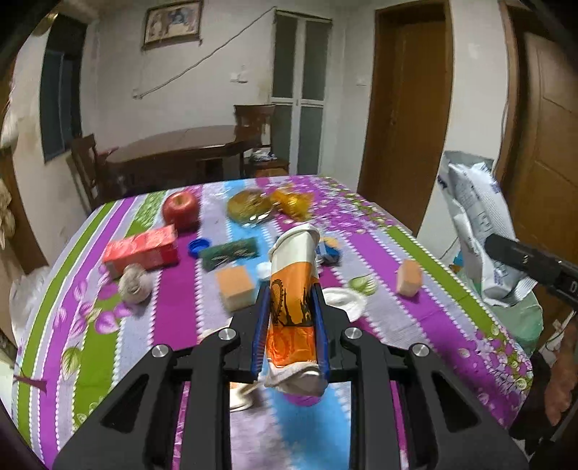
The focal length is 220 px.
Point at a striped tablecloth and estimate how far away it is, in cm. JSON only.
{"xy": [408, 318], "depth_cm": 24.5}
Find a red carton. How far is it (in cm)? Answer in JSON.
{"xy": [143, 249], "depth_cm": 28.1}
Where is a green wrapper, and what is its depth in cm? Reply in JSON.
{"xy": [229, 252], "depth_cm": 32.3}
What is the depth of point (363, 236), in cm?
40.5
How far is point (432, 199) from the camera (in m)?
1.374
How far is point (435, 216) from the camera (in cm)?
137.5
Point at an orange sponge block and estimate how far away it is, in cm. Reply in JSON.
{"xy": [237, 287], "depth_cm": 24.5}
